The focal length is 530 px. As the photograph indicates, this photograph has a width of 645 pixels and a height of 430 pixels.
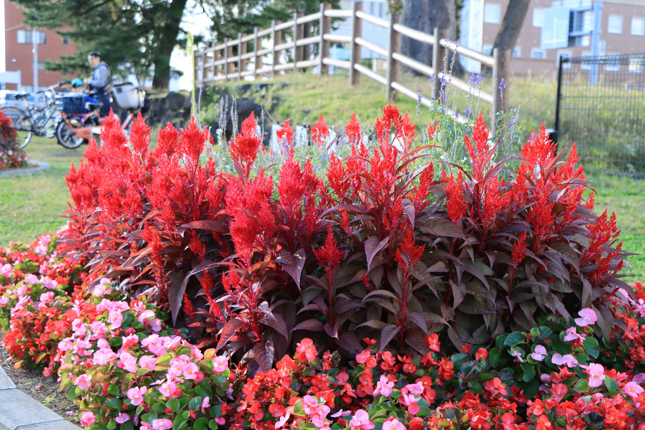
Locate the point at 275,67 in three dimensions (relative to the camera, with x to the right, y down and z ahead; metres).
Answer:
(-1.37, -4.29, 15.48)

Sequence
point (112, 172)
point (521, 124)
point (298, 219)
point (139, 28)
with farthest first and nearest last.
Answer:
point (139, 28), point (521, 124), point (112, 172), point (298, 219)

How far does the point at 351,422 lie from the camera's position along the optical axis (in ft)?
5.34

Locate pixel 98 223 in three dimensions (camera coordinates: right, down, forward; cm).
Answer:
(-133, 5, 315)

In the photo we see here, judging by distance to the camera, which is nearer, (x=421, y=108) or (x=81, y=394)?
(x=81, y=394)

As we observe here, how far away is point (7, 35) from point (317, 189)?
5547 cm

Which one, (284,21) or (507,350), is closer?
(507,350)

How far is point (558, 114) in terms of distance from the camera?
9211mm

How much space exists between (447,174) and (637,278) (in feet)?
6.62

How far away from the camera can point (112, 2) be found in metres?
19.0

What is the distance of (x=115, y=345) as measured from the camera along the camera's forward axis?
2230 millimetres

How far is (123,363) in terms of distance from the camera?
1.96 meters

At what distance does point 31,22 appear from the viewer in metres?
18.1

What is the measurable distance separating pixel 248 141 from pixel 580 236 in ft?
4.70

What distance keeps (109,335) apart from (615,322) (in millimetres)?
2118

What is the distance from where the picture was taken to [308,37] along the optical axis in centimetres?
1508

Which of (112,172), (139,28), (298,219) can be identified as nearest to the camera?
(298,219)

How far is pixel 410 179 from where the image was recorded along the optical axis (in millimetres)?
2078

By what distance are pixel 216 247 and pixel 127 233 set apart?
50 centimetres

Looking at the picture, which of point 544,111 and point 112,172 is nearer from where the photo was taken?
point 112,172

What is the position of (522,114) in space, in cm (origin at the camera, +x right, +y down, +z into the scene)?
(364, -182, 968)

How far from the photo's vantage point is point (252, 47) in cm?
2500

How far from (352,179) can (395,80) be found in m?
8.10
